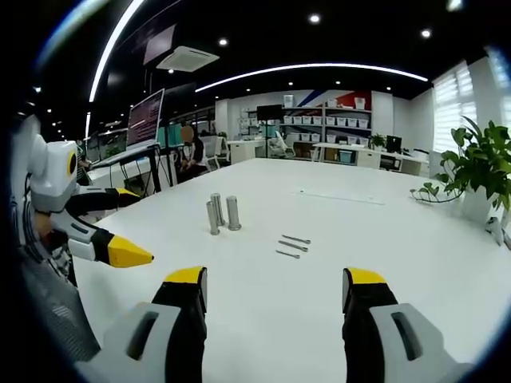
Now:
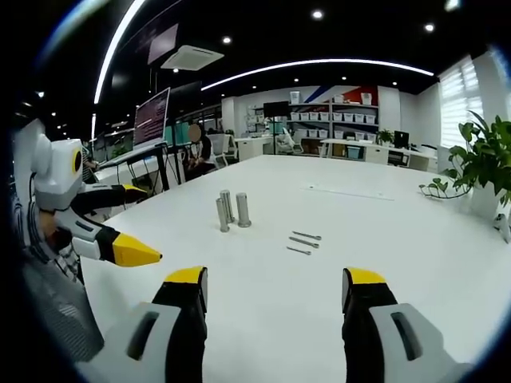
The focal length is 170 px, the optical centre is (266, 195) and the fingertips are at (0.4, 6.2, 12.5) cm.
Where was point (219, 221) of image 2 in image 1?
[209, 224]
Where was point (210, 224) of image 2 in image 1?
[201, 227]
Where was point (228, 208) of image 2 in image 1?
[219, 211]
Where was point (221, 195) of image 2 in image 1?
[212, 198]
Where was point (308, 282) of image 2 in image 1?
[298, 284]
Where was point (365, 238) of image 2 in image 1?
[355, 241]
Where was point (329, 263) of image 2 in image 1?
[320, 266]
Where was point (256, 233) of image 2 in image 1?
[247, 236]
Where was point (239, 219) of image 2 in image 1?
[230, 223]
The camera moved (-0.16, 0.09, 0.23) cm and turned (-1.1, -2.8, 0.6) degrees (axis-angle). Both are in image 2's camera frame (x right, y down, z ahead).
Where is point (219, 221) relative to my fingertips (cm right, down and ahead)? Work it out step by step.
Same point in image 1: (209, 224)
Lens distortion: small
With the camera's turn undone = (209, 224) rotated by (1.1, 2.8, -0.6) degrees = (219, 221)
Parallax in x = 219 - 219 = 0 px, too small to triangulate
Depth by eye ≈ 30.1 cm
Right of the camera ≈ -8.6 cm
Down from the camera ≈ 4.8 cm
Offset = (right, down, depth) - fingertips = (-8.6, 4.8, 30.1) - (0.4, 6.2, 12.5) = (-9.0, -1.4, 17.6) cm
Would closing now pinch that exact spot? no
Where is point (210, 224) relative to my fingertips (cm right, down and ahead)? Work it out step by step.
Same point in image 1: (201, 227)
Lens distortion: small
With the camera's turn undone = (201, 227) rotated by (1.1, 2.8, -0.6) degrees = (211, 224)
Parallax in x = 211 - 210 = 1 px, too small to triangulate
Depth by eye ≈ 32.9 cm
Right of the camera ≈ -11.4 cm
Down from the camera ≈ 6.0 cm
Offset = (right, down, depth) - fingertips = (-11.4, 6.0, 32.9) - (0.4, 6.2, 12.5) = (-11.8, -0.2, 20.4) cm
Would closing now pinch that exact spot? no
